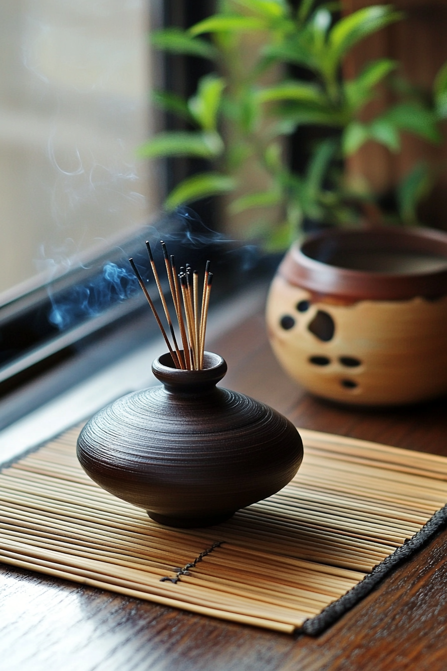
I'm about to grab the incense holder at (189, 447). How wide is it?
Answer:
106 mm.
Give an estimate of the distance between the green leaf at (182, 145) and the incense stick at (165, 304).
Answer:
399 mm.
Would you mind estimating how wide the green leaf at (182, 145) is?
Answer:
19 mm.
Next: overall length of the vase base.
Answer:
40 mm.
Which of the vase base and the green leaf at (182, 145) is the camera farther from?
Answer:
The green leaf.
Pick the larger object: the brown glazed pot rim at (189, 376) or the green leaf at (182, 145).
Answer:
The green leaf.
